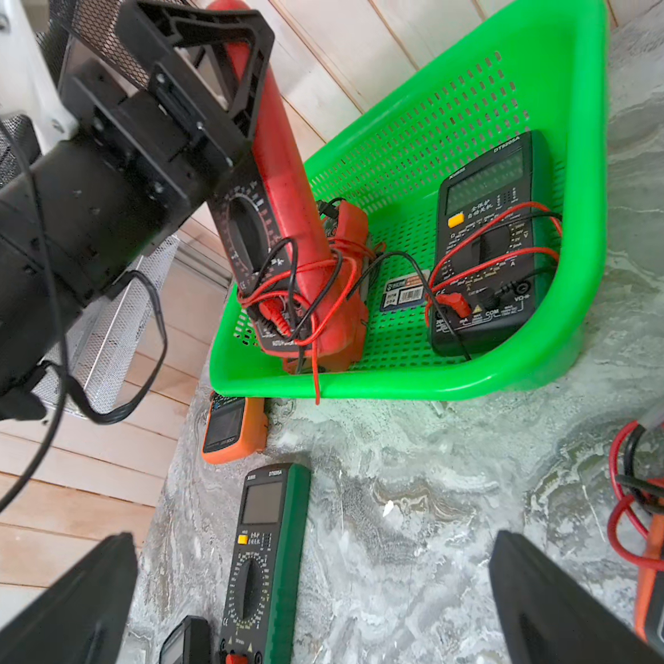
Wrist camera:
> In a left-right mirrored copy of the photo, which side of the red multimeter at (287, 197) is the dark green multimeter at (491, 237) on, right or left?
Left
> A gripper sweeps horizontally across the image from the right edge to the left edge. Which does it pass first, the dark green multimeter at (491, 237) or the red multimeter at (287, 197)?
The dark green multimeter
